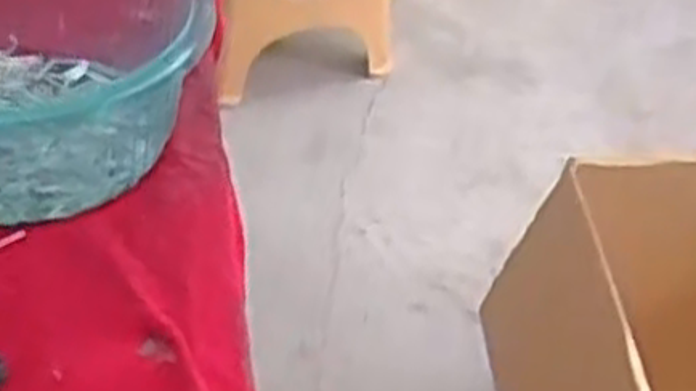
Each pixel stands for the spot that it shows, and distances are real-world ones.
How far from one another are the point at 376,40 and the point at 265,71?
0.726 ft

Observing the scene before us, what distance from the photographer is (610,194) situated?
131.2cm

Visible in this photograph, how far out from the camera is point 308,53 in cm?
220.7

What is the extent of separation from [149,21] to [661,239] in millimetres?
805

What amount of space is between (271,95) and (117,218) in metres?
1.64

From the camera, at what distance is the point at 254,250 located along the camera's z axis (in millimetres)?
1861

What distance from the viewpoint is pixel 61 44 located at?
0.75 meters

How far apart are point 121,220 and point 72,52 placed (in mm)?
195

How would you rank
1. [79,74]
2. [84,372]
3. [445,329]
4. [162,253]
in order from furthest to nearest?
[445,329]
[79,74]
[162,253]
[84,372]

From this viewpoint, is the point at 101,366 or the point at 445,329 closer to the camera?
the point at 101,366

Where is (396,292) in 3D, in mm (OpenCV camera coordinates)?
(71, 142, 1746)

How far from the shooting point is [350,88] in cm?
226.8

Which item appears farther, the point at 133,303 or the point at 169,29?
the point at 169,29

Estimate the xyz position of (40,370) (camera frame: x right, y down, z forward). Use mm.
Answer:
(-139, 79, 531)

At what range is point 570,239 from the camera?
127.6 cm

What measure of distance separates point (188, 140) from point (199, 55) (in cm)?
5.0

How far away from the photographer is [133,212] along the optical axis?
24.01 inches

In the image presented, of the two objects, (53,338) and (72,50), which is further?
(72,50)

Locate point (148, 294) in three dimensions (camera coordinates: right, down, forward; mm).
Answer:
(-96, 48, 568)

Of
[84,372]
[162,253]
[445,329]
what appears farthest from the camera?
[445,329]

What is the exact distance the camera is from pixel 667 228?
1.38 meters

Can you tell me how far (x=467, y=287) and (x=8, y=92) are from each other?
1160 millimetres

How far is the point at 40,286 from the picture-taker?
562 mm
